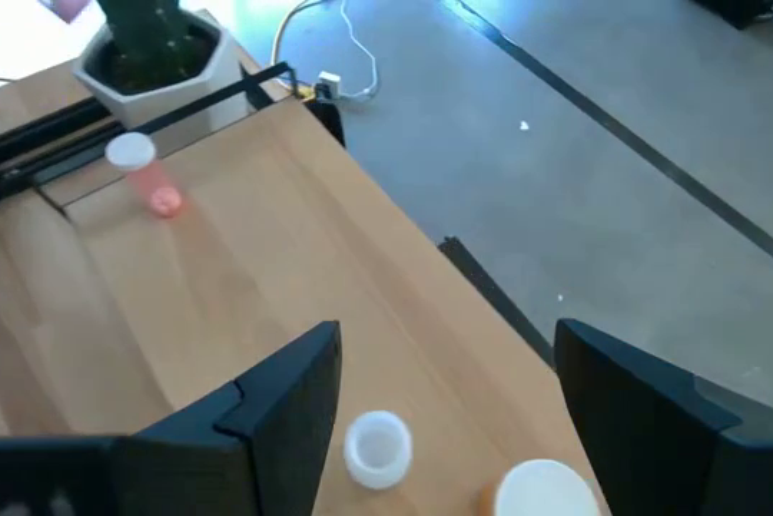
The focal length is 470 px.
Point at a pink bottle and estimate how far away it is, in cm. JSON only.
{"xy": [130, 149], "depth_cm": 28.8}
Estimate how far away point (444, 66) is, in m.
1.932
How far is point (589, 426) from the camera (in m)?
0.090
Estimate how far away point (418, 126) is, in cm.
176.7
